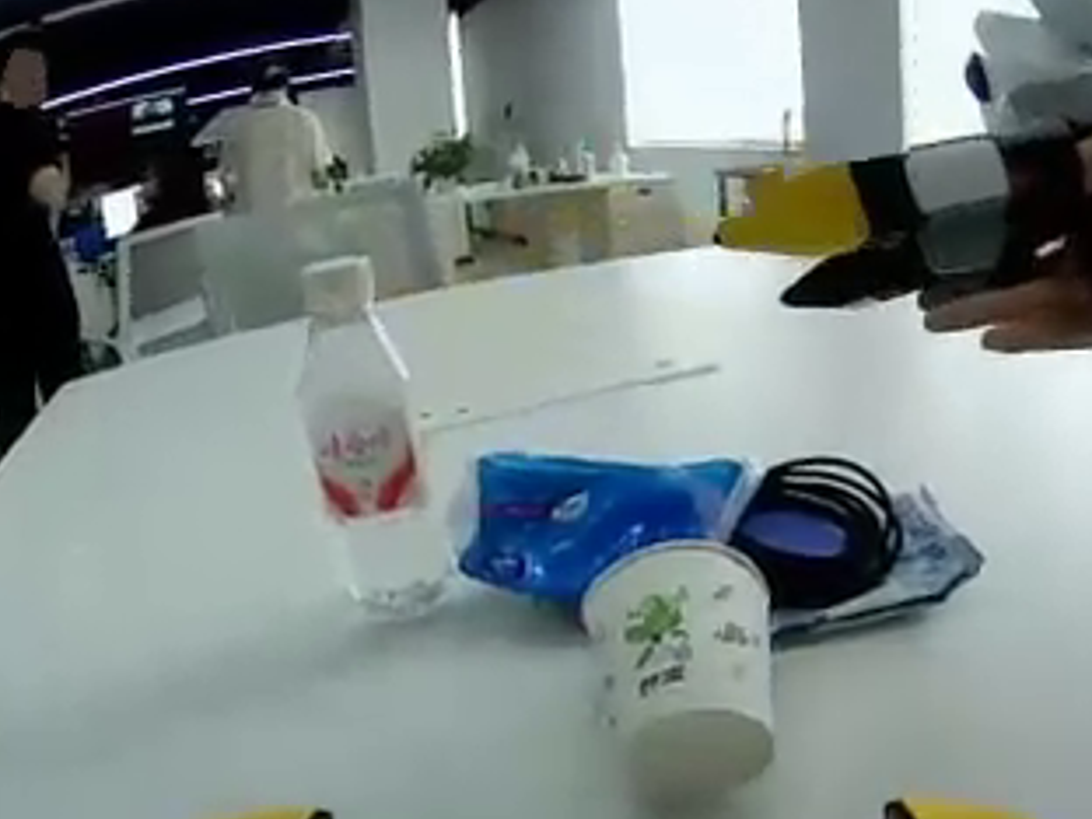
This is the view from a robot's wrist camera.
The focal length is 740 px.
Q: To bring the camera into contact with one of the blue packet seen at (589, 505) or the paper cup, which needs more travel?
A: the blue packet
Q: If y grows downward from the top of the photo, does the blue packet seen at (589, 505) have a bigger y than the paper cup?
A: no
